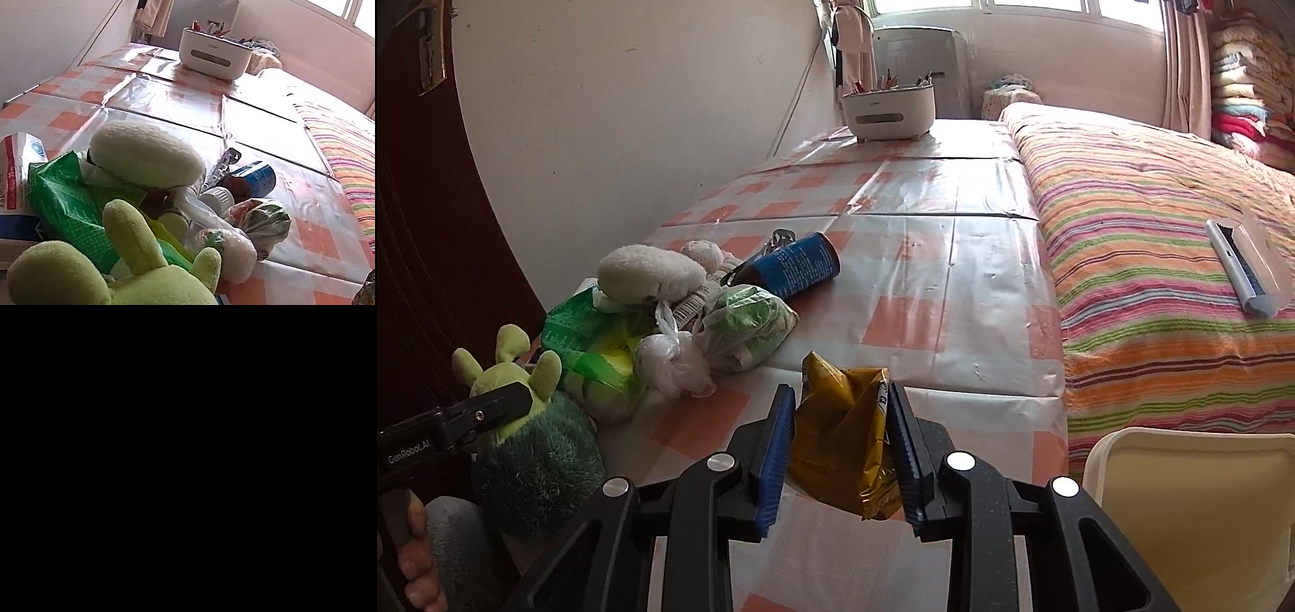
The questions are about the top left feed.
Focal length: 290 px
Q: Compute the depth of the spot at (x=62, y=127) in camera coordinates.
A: 38.4 centimetres
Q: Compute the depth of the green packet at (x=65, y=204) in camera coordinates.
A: 16.6 centimetres
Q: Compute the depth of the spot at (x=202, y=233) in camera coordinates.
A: 21.0 centimetres
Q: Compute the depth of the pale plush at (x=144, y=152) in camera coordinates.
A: 22.6 centimetres
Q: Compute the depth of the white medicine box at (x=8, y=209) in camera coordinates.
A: 17.3 centimetres
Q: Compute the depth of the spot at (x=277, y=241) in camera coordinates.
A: 23.4 centimetres
